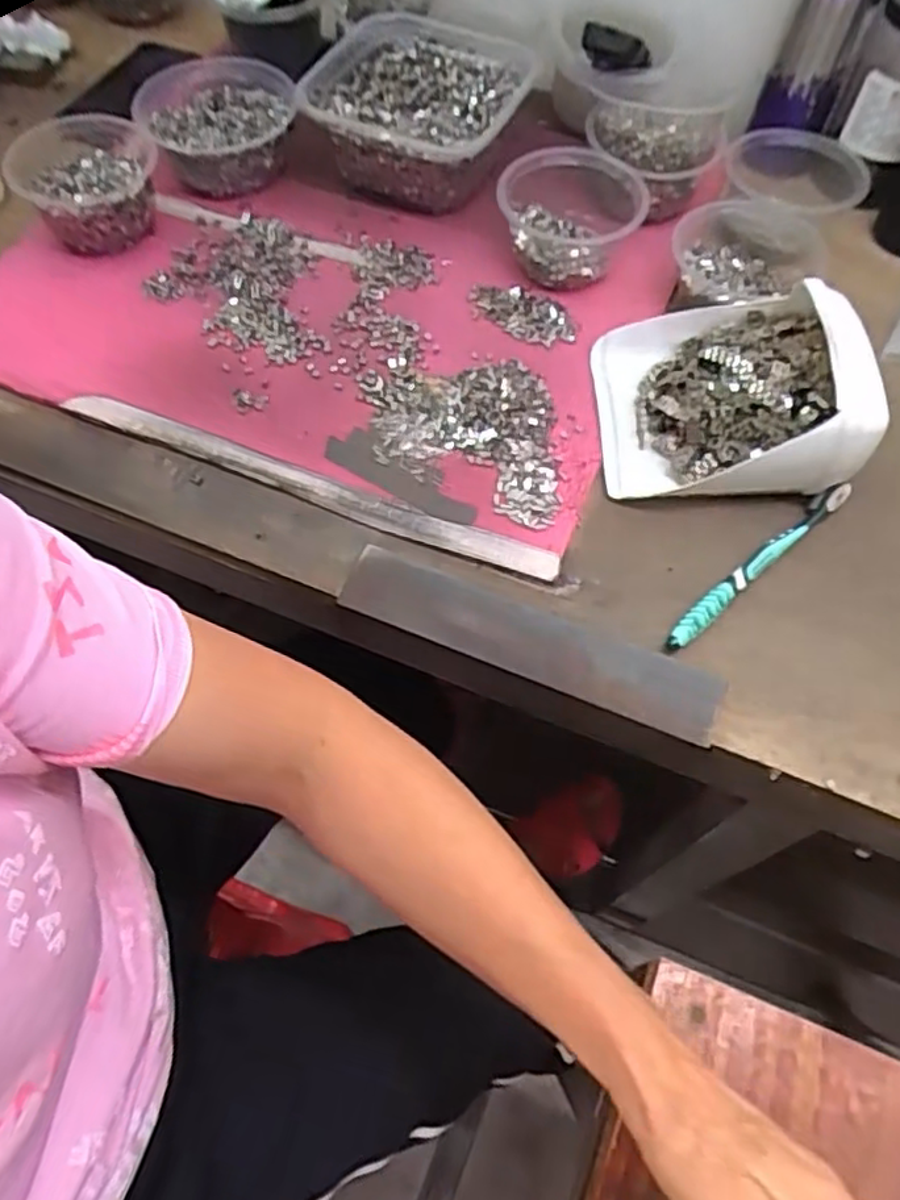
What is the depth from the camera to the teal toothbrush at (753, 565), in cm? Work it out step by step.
Edge pixels: (664, 650), (844, 484)
Real span parallel to the image plane ~ 16.4 cm
Apparent span = sqrt((844 - 664)**2 + (650 - 484)**2) = 245 px
Focal length ~ 800 px
Depth = focal length * real span / apparent span = 800 * 16.4 / 245 = 53.6 cm
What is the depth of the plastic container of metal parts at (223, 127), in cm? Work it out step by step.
Edge pixels: (131, 112), (296, 112)
Real span parallel to the image plane ~ 14.4 cm
Apparent span = 296 - 131 = 165 px
Depth = focal length * real span / apparent span = 800 * 14.4 / 165 = 69.8 cm
